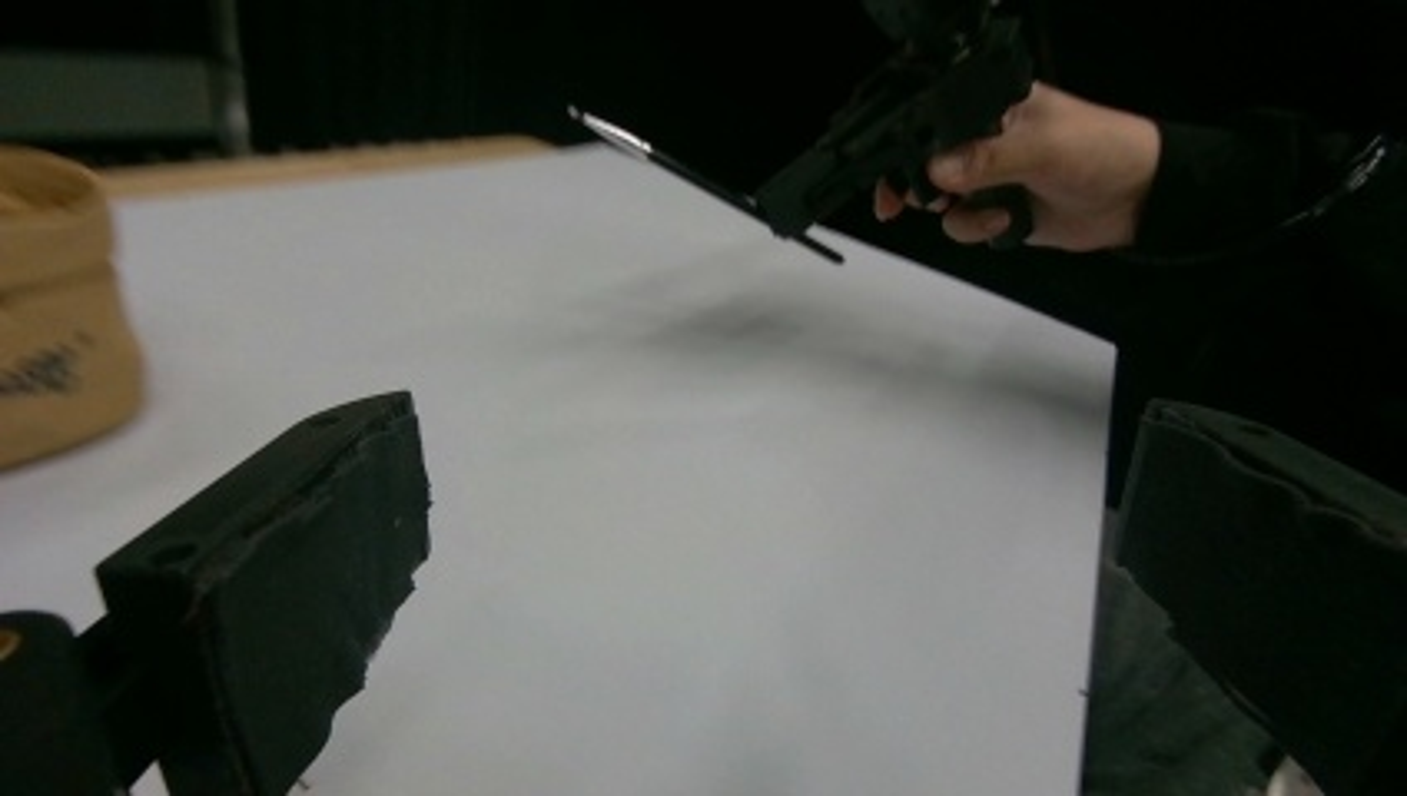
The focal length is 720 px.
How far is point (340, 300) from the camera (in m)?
0.35
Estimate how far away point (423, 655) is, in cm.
19.5
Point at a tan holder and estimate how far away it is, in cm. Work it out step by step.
Pixel: (71, 353)
Endpoints: (71, 164), (71, 446)
Apparent span = 446 - 164 = 282 px
Physical span ~ 8.8 cm
Depth = focal length * physical span / apparent span = 720 * 8.8 / 282 = 22.5 cm
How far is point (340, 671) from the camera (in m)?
0.07
